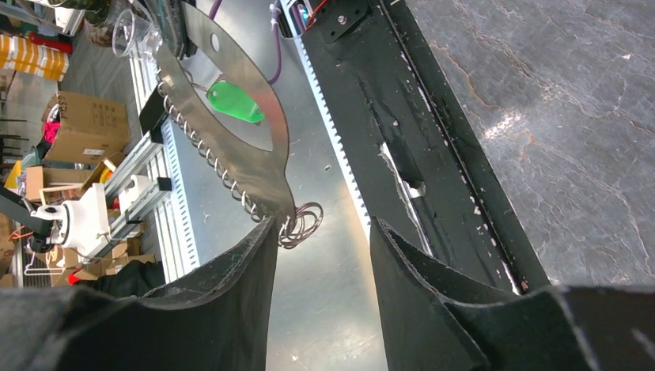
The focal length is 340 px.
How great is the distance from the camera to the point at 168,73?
20.2 centimetres

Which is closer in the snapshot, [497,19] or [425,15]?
[497,19]

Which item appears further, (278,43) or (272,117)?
(278,43)

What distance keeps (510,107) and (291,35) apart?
31.9 centimetres

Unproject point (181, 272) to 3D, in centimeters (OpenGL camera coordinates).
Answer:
(-27.2, -16.2, -63.3)

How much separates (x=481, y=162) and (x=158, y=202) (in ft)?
1.995

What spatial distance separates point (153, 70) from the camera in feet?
2.445

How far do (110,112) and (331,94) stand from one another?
2849 mm

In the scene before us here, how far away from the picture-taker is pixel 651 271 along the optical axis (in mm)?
249

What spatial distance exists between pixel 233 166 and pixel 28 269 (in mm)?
3300

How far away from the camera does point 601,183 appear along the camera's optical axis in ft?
0.882

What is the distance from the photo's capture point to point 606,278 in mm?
264

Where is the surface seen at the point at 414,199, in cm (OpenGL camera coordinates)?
(9.2, -1.5, -36.3)

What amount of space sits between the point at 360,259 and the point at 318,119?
0.621ft

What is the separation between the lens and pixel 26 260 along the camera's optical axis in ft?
8.551

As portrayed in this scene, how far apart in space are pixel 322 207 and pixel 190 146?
336mm

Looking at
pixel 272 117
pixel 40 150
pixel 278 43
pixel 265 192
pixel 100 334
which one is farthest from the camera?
pixel 40 150

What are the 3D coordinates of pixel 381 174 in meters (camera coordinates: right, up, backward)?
(0.061, 0.013, -0.387)

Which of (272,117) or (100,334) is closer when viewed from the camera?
(100,334)

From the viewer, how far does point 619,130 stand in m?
0.264

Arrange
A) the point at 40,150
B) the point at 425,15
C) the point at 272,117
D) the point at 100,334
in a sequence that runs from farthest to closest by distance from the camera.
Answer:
the point at 40,150
the point at 425,15
the point at 272,117
the point at 100,334

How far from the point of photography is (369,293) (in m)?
0.392

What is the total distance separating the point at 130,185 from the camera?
2.589ft
